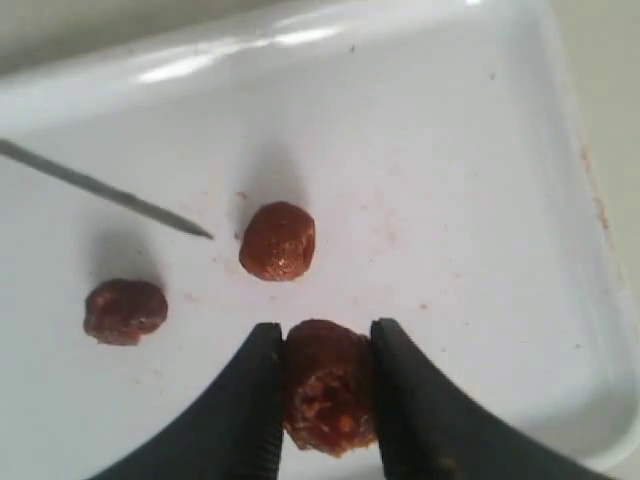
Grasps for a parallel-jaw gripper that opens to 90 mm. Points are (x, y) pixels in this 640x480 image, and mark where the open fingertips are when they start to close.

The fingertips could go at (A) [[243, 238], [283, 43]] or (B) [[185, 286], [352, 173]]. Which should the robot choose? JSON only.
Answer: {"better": "B", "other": "finger_hits_object"}

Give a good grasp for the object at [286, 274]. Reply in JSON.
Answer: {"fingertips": [[243, 183], [314, 300]]}

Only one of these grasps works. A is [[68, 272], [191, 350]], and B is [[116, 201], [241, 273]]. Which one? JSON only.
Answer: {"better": "A", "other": "misses"}

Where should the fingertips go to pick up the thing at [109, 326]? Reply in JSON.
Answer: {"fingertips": [[105, 249], [161, 365]]}

